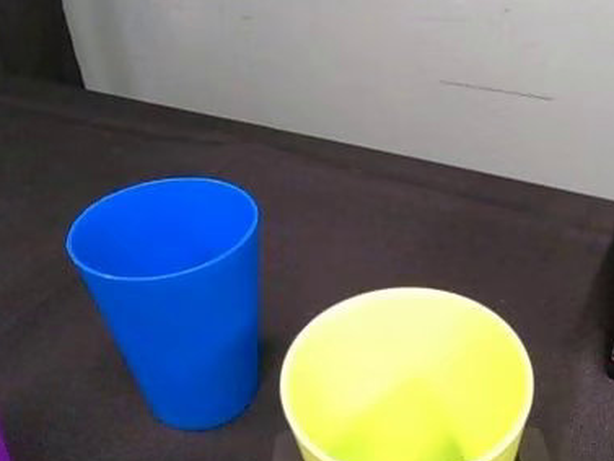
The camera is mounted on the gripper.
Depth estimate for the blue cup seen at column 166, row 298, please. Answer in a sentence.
Along the camera's viewing axis, the blue cup seen at column 166, row 298 is 20.2 centimeters out.

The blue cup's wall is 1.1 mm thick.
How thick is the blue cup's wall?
1.1 mm

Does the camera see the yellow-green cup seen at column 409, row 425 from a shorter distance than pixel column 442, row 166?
yes

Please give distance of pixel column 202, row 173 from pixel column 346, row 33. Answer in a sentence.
The direct distance between pixel column 202, row 173 and pixel column 346, row 33 works out to 35.2 centimeters.

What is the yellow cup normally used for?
It is normally used for holding drinks.

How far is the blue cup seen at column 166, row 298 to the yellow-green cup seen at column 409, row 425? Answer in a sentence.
The distance of the blue cup seen at column 166, row 298 from the yellow-green cup seen at column 409, row 425 is about 8.3 centimeters.

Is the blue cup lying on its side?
No, it's upright.

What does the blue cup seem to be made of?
It seems to be made of plastic.

